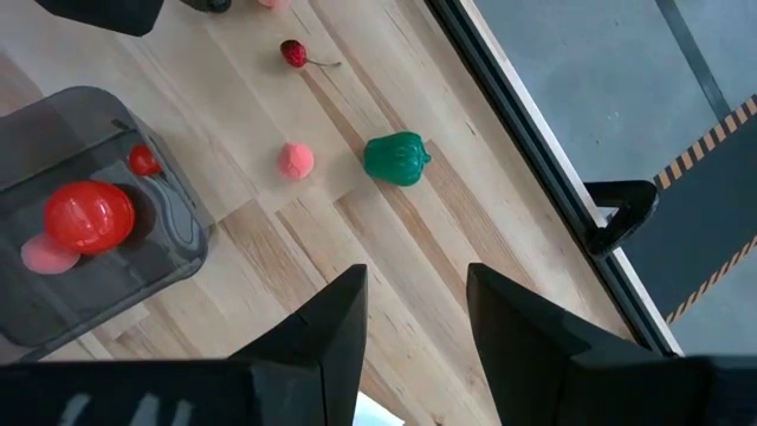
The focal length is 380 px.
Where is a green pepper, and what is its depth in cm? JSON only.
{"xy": [396, 159], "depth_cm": 32.7}
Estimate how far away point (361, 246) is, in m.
0.360
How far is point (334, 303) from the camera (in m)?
0.079
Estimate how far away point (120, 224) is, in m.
0.286
